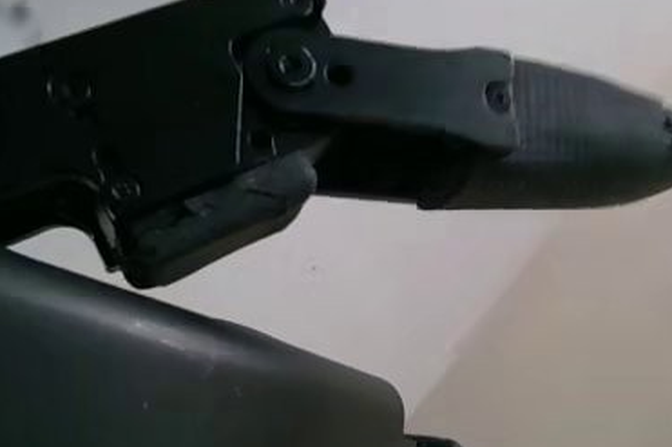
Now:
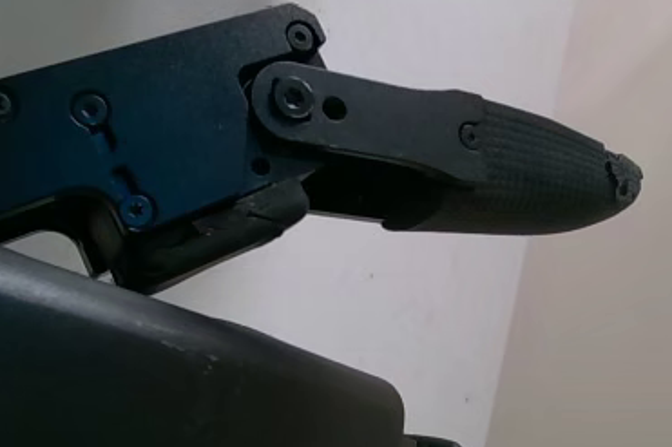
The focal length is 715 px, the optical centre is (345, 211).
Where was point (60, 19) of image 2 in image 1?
out of view
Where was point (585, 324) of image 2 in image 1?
[506, 431]
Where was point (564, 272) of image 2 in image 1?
[508, 373]
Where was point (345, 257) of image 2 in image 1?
[289, 262]
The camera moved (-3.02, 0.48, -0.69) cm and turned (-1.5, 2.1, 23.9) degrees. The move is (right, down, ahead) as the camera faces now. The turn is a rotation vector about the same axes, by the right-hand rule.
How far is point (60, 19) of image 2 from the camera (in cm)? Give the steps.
In image 1: out of view, so can't triangulate
Estimated depth ~ 20.3 cm
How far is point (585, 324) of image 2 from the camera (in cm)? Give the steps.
In image 1: (506, 431)
Lens distortion: small
With the camera's turn undone = (506, 431) rotated by (1.5, -2.1, -23.9) degrees = (549, 332)
Parallax in x = 549 - 585 = -36 px
Pixels from centre = 549 - 345 = 204 px
Depth = (focal length * move right - pixels from centre * move ahead) / parallax = (715 * (-3.02) - 204 * (-0.69)) / (-36) = (-2159.3 - (-140.76)) / (-36) = -2018.54 / (-36) = 56.1 cm
